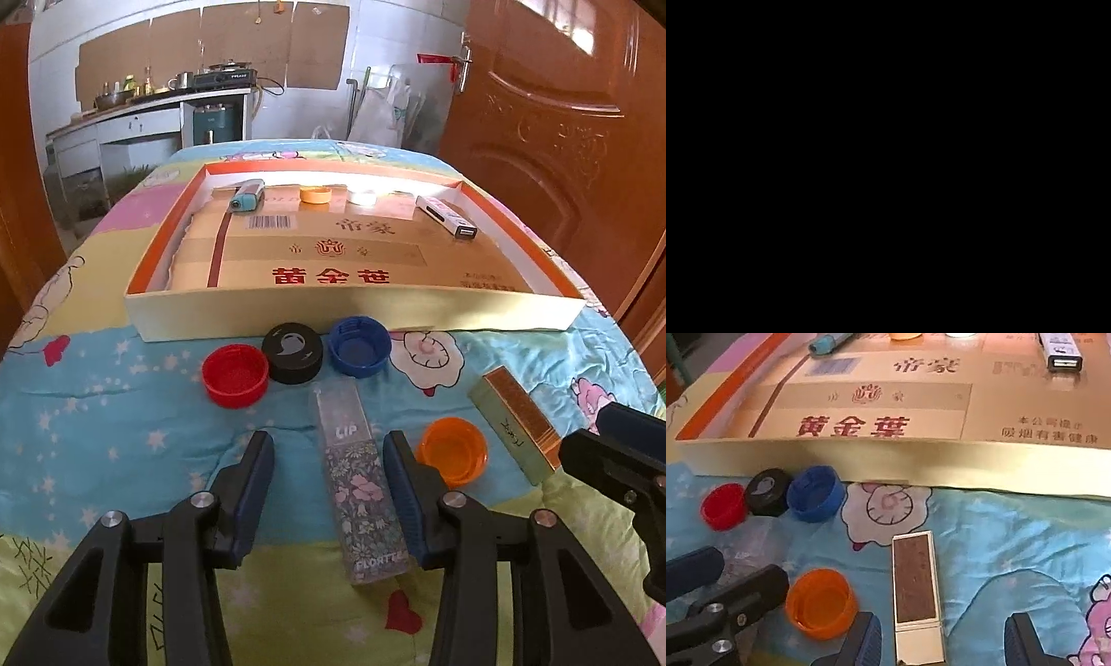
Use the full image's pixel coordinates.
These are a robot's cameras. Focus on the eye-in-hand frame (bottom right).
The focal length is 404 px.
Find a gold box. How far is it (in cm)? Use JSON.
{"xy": [918, 608], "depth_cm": 14.9}
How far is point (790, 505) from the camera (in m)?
0.201
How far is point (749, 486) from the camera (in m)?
0.214
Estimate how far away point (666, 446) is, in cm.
27.6
